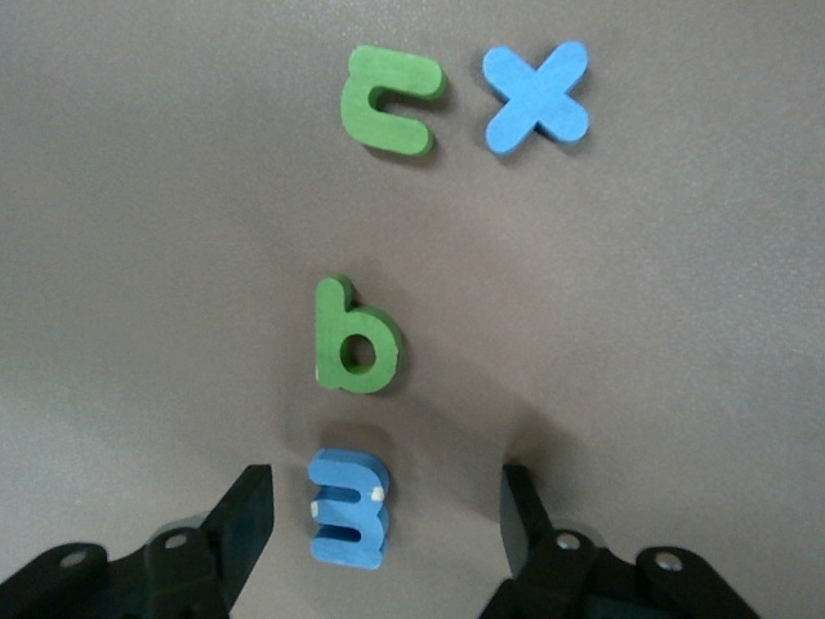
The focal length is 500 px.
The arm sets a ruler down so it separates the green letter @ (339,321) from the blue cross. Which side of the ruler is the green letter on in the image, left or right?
left
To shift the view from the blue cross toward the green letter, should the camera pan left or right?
left
